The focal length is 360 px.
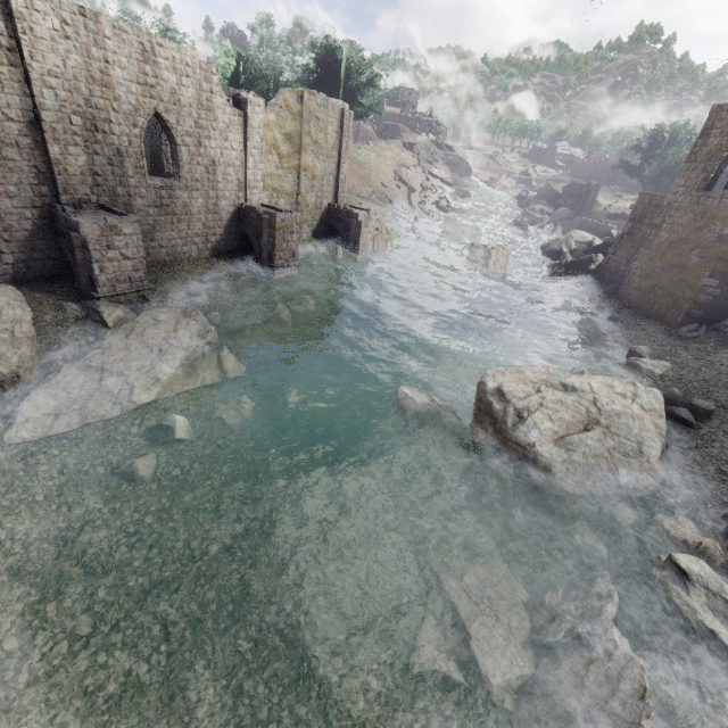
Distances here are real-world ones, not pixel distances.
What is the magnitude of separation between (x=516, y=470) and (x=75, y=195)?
20.2 meters

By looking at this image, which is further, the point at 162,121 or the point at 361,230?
the point at 361,230

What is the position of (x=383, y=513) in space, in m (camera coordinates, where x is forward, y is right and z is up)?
(11.06, 0.60, -4.55)

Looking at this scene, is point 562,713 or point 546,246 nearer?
point 562,713

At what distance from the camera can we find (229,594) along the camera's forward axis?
8.54 m

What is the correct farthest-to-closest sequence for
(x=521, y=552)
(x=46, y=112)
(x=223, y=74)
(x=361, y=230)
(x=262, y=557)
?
(x=223, y=74) > (x=361, y=230) > (x=46, y=112) > (x=521, y=552) > (x=262, y=557)

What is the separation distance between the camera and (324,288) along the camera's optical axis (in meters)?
23.8

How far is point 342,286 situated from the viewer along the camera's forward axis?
978 inches

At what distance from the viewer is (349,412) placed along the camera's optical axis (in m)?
14.7

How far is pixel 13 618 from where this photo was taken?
7.38 m

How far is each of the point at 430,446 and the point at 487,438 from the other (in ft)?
7.33

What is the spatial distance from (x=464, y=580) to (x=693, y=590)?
5.07m

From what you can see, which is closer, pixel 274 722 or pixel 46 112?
pixel 274 722

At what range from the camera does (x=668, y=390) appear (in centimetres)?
1468

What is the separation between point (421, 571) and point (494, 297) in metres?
22.6

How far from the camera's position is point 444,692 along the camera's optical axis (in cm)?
749

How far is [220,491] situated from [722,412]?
18.6 meters

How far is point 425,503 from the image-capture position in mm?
11539

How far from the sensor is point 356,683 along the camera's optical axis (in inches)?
294

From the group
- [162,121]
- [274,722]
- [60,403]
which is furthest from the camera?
[162,121]

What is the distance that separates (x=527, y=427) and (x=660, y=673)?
5981mm

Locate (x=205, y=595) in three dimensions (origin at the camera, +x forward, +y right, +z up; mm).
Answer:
(8430, -3675, -5361)

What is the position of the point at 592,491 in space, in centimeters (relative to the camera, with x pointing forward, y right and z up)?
(1145, 718, -403)
